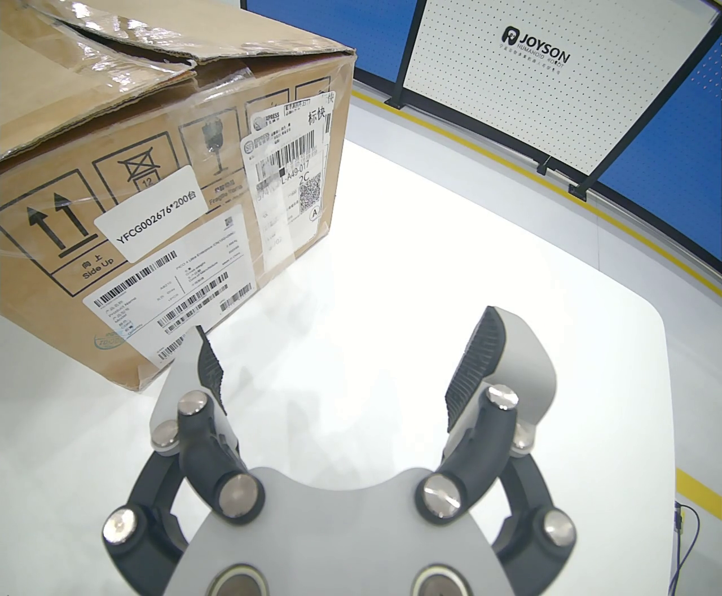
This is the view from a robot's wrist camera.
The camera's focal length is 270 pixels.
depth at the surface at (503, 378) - 77 mm.
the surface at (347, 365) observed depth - 236 mm.
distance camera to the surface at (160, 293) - 158 mm.
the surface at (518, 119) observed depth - 1688 mm.
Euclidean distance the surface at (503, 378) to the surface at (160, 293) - 178 mm.
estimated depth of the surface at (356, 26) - 1762 mm.
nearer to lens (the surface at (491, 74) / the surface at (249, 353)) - The surface at (249, 353).
